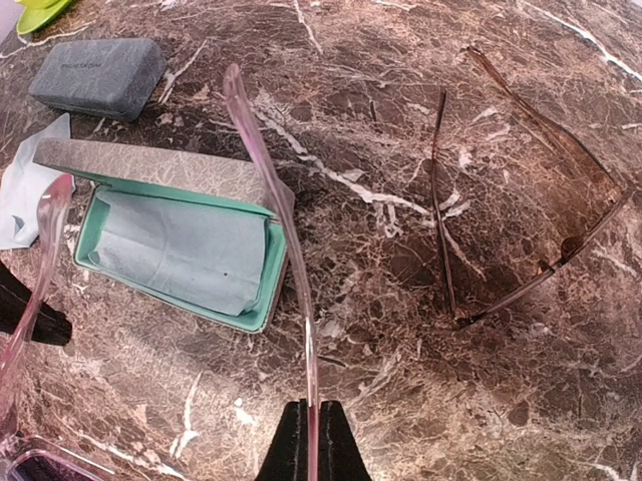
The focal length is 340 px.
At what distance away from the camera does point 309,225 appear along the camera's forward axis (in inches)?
8.33

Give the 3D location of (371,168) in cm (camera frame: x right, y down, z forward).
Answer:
(3.8, -4.6, 21.3)

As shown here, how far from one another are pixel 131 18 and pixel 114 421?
1.272 ft

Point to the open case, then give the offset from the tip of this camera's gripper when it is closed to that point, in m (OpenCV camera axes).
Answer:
[151,168], offset (-0.072, -0.084, 0.047)

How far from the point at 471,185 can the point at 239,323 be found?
16.6cm

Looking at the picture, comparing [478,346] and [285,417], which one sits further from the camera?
[478,346]

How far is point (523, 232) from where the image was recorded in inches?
7.52

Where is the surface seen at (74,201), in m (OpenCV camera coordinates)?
(-0.203, -0.034, 0.246)

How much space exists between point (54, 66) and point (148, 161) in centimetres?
24.8

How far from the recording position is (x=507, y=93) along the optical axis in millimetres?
209

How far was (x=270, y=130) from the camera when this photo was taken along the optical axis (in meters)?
0.229

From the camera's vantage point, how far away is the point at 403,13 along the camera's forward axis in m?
0.234

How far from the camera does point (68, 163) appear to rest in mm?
151

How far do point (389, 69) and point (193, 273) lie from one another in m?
0.198

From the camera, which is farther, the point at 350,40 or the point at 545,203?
the point at 350,40

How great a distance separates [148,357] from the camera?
0.692ft

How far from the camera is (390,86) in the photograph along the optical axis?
0.729 ft

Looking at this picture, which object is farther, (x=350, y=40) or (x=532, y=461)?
(x=350, y=40)
